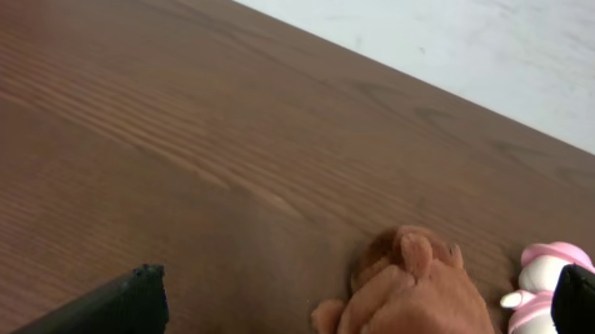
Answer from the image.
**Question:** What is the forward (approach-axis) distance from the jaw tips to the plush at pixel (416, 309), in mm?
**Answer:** 61

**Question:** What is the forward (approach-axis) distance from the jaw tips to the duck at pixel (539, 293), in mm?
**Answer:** 147

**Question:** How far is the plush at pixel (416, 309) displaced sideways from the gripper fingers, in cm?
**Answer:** 3 to the right

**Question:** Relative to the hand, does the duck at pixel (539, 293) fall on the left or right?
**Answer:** right

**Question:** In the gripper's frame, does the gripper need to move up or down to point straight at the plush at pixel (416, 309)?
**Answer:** down

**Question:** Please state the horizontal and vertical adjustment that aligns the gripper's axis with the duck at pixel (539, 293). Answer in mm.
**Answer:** 136 to the right, 156 down

